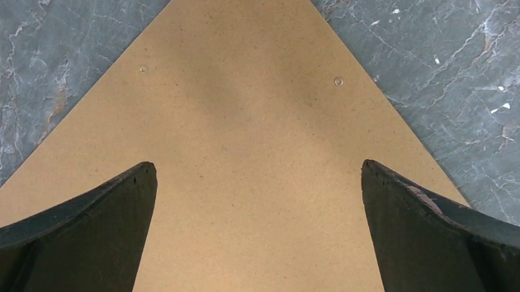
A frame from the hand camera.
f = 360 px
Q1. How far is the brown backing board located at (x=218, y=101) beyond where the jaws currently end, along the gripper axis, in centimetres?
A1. 6.0 cm

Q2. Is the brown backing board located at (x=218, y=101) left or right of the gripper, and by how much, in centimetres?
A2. Left: 2.2 cm

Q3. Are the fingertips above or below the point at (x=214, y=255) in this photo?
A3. Above

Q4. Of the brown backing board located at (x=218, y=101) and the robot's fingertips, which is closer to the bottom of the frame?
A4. The robot's fingertips

